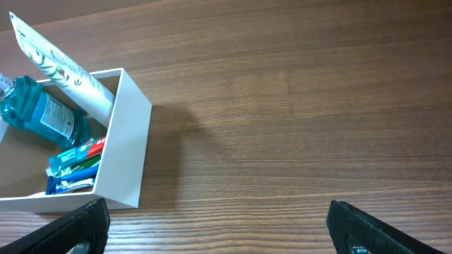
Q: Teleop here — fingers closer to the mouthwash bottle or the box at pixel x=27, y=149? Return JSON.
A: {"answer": "mouthwash bottle"}
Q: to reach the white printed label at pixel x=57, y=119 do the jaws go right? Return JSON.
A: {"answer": false}
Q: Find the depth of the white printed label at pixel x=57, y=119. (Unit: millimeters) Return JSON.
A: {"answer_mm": 348}
